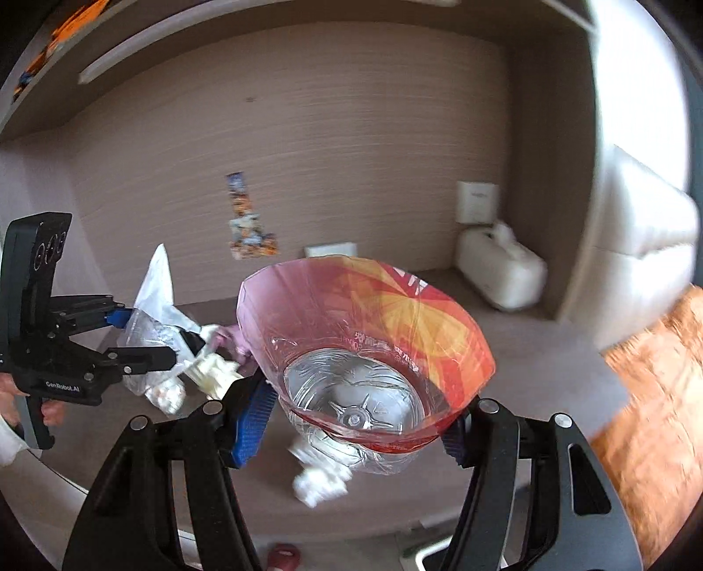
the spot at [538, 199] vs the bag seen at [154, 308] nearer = The bag seen at [154, 308]
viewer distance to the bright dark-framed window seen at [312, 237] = Not in the image
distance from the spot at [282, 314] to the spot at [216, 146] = 42 cm
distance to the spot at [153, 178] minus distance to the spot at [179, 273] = -11 cm
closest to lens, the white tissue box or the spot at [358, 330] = The spot at [358, 330]
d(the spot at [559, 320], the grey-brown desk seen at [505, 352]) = 15 cm
